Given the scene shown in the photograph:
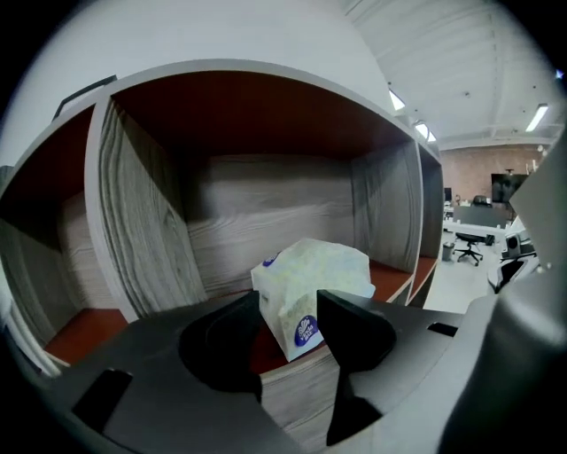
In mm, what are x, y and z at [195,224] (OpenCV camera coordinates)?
(-122, -2, 160)

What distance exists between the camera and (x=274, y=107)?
0.276ft

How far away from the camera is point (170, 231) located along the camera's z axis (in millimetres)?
108

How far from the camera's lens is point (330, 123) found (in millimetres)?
113

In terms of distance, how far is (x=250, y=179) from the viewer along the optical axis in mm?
181

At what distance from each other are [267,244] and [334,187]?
16.0 centimetres

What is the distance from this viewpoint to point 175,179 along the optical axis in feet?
0.432

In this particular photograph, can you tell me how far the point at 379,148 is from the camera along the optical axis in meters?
0.172

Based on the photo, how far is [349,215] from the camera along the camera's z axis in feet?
0.853

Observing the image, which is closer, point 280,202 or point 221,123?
point 221,123

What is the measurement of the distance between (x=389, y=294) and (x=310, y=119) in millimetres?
225

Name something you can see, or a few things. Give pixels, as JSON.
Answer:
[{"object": "pale tissue pack", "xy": [310, 282]}]

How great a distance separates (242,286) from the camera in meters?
0.194

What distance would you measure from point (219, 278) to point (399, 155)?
1.085 ft

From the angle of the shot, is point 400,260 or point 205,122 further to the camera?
point 400,260

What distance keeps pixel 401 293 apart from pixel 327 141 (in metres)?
0.280

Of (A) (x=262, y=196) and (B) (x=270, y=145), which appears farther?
(A) (x=262, y=196)

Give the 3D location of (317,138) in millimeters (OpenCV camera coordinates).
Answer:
(39, -109, 147)
